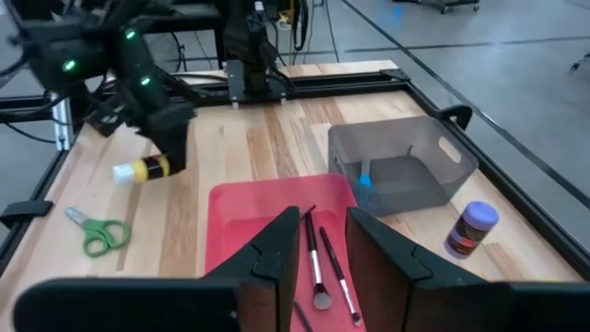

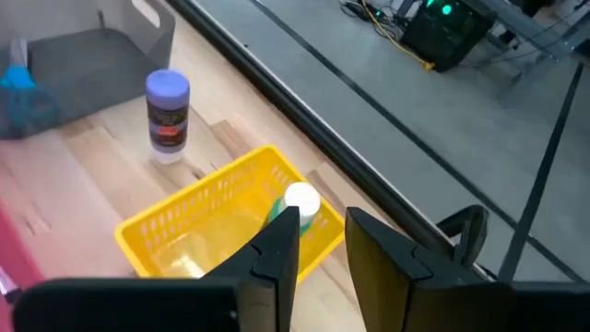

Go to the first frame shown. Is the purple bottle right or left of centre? right
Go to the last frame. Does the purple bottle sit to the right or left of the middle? left
